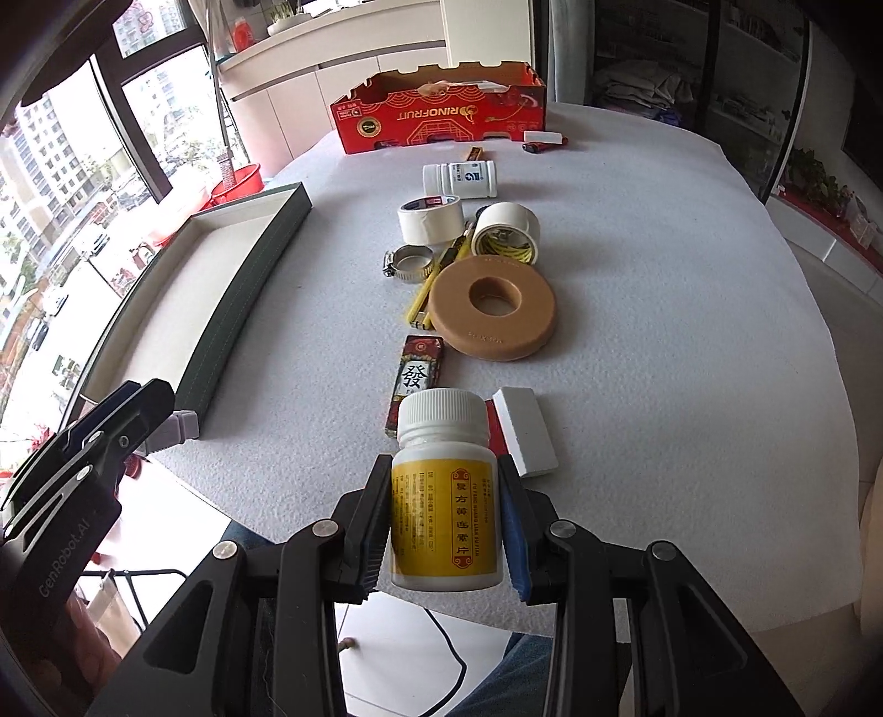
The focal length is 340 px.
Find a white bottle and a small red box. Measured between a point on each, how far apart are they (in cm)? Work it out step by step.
White bottle: pixel (446, 496), depth ~ 8.9 cm
Small red box: pixel (470, 100), depth ~ 32.6 cm
Offset across the image ~ 38.5 cm
Depth offset = 32.6 - 8.9 = 23.7 cm
Distance = sqrt(offset across the image**2 + depth offset**2) = sqrt(38.5**2 + 23.7**2) = 45.2 cm
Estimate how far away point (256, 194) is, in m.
0.315
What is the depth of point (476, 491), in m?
0.091
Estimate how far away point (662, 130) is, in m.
0.401
